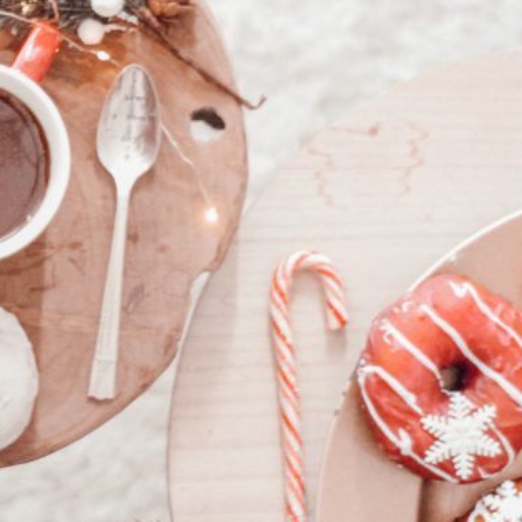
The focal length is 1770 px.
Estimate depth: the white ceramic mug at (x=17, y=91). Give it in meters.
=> The camera is 0.831 meters from the white ceramic mug at (x=17, y=91).
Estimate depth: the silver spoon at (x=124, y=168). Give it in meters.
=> The camera is 0.861 meters from the silver spoon at (x=124, y=168).
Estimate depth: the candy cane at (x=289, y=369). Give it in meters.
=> The camera is 0.871 meters from the candy cane at (x=289, y=369).
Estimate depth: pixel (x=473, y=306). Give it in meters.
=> The camera is 0.837 meters from pixel (x=473, y=306).
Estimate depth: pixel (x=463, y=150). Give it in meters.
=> The camera is 0.884 meters from pixel (x=463, y=150).
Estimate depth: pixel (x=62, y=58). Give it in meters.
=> The camera is 0.874 meters from pixel (x=62, y=58).
